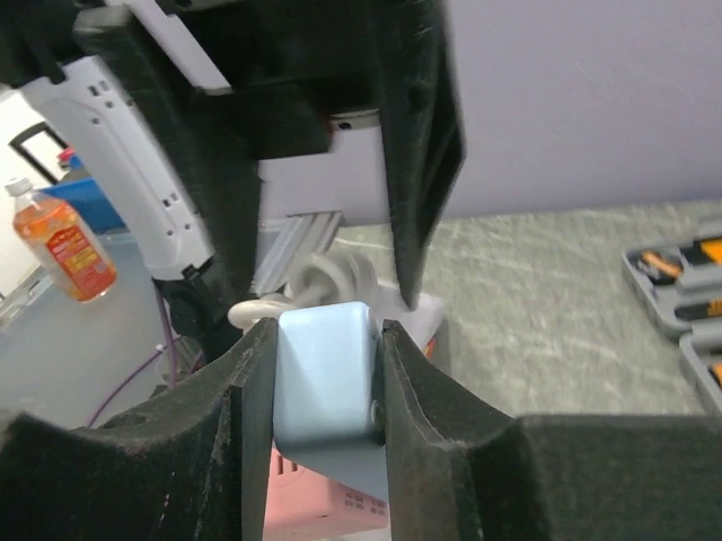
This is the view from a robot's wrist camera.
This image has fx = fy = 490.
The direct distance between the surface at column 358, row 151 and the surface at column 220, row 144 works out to 51.6 cm.
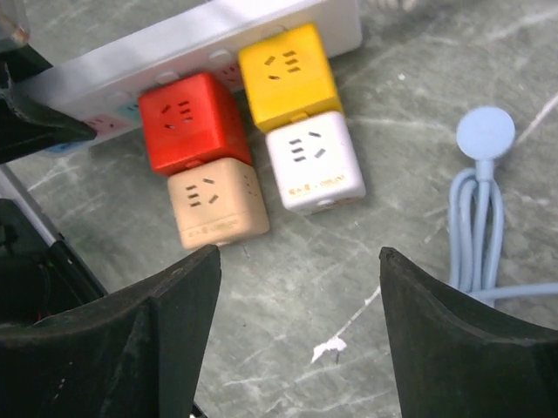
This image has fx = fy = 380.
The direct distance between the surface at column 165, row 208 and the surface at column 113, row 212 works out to 5.8 cm.
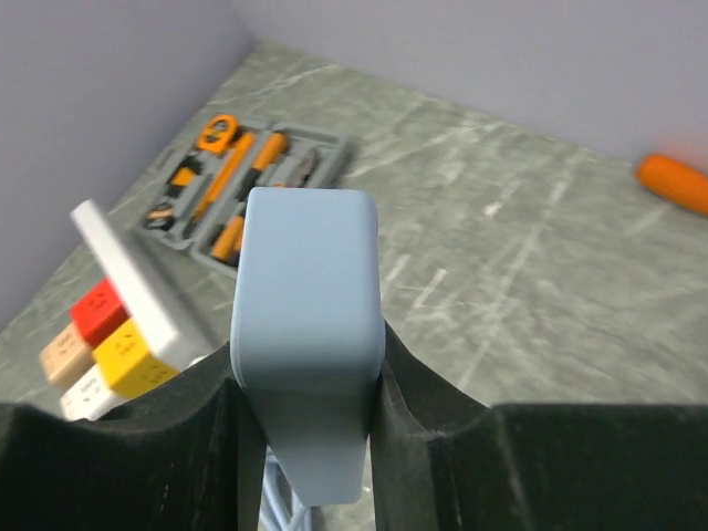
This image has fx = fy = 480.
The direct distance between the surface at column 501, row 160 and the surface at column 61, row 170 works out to 60.3 cm.
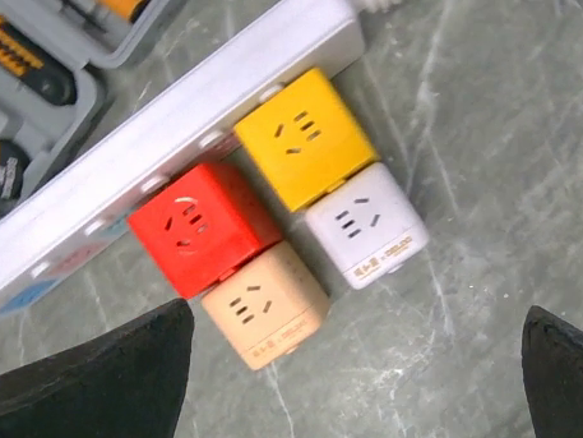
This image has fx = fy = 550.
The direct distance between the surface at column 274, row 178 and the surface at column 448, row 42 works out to 14.9 cm.
